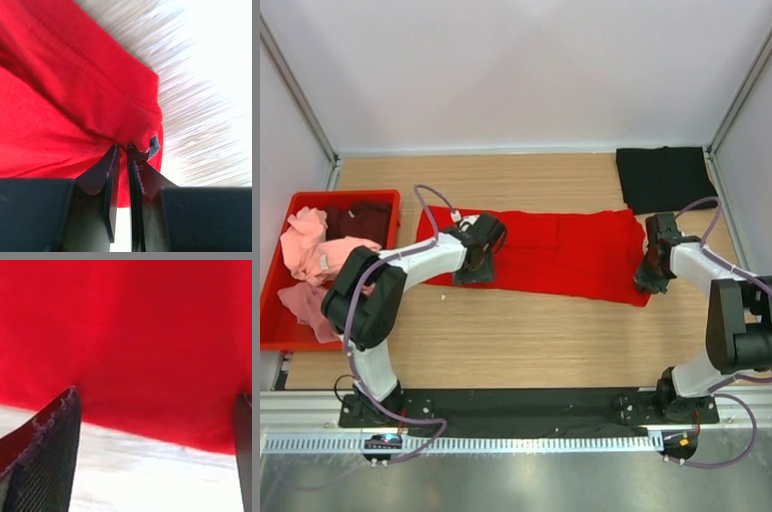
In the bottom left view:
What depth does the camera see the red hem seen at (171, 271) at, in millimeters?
132 mm.
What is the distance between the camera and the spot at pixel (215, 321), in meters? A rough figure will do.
0.14 m.
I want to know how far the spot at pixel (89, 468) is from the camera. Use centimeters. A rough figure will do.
17 cm.
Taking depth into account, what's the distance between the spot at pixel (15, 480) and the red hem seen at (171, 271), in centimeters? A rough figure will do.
7 cm.
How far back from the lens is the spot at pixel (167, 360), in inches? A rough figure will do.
6 in.
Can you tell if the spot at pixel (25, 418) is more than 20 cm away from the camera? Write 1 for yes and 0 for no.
0
